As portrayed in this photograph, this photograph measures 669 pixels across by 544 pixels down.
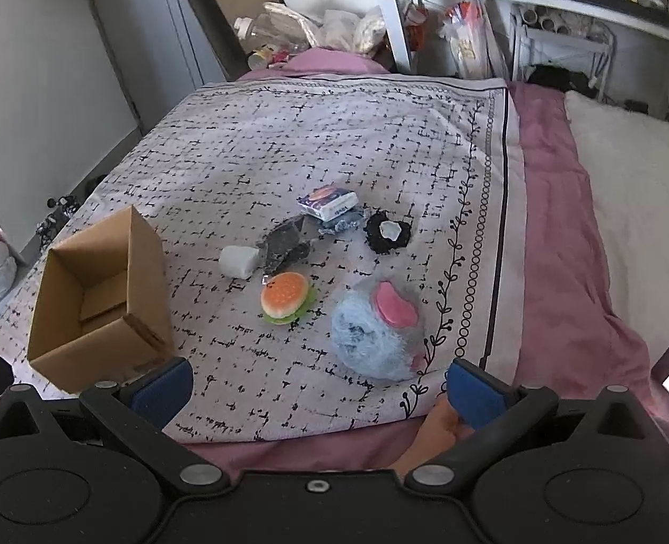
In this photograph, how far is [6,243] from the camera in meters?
1.205

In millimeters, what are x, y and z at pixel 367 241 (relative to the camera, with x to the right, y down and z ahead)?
(40, -38, 482)

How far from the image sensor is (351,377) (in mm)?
376

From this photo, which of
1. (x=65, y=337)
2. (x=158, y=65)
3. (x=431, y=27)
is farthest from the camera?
(x=158, y=65)

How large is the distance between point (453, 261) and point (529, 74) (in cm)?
97.1

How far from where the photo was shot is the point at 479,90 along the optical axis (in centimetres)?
69.7

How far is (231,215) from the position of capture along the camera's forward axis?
554 millimetres

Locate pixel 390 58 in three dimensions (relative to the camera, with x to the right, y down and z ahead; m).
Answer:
(0.159, -0.588, 0.973)

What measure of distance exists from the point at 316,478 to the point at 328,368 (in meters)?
0.327

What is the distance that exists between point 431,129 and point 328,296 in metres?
0.369

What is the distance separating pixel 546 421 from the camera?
0.074 m

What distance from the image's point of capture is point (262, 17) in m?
0.940

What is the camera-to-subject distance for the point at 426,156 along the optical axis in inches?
22.78

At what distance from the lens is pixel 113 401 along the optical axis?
0.076 m

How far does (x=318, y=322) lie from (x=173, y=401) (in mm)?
311

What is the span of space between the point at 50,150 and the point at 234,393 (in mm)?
1600

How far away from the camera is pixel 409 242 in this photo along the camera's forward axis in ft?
1.572

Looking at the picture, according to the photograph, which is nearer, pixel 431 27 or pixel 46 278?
pixel 46 278

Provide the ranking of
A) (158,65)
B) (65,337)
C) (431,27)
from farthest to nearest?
(158,65)
(431,27)
(65,337)

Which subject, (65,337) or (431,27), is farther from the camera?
(431,27)

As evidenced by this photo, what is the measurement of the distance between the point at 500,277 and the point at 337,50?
0.802 meters

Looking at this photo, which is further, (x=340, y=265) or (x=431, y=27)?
(x=431, y=27)

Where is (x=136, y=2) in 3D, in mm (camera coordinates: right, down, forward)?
(-830, -1147, 1236)
